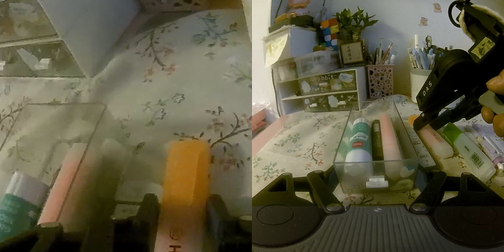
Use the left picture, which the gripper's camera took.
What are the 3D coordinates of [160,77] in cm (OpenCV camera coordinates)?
(2.6, -3.6, 23.9)

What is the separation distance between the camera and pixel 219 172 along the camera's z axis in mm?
172

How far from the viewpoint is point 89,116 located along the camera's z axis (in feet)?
0.792

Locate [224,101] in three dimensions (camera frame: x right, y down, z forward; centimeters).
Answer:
(6.4, -1.6, 20.1)

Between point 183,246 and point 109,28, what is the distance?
0.215 metres

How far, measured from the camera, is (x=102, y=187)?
0.184 m

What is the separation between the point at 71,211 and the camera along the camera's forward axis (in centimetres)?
16.5

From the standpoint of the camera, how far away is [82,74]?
0.880 feet

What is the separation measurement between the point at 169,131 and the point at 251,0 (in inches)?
3.93

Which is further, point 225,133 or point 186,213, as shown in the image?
point 225,133

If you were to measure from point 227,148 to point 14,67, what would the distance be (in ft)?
0.767

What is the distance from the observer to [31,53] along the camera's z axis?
0.908ft

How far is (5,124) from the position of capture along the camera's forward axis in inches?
11.16

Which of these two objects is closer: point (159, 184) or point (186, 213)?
point (186, 213)

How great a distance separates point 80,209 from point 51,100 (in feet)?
0.431

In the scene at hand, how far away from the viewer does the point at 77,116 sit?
9.74 inches

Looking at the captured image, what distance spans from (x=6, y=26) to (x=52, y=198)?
6.56 inches

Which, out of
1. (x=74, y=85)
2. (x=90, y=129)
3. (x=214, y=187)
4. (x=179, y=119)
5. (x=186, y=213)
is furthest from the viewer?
(x=74, y=85)

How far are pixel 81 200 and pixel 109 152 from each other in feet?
0.158

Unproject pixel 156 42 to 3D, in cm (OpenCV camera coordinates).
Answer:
(2.3, -6.6, 24.8)

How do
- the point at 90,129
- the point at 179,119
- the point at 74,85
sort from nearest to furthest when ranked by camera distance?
1. the point at 179,119
2. the point at 90,129
3. the point at 74,85

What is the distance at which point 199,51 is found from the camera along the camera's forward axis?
0.239 m

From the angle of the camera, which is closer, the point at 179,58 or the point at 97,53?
the point at 179,58
